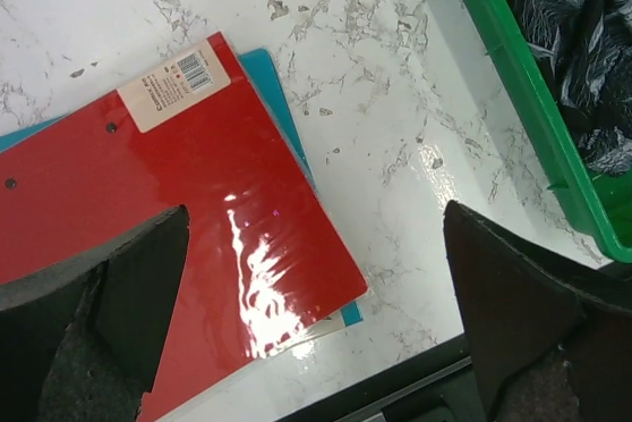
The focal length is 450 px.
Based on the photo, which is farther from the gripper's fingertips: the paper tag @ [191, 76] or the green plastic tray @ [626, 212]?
The green plastic tray.
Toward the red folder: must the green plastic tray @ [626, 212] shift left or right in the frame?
Left.
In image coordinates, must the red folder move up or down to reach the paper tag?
Up.
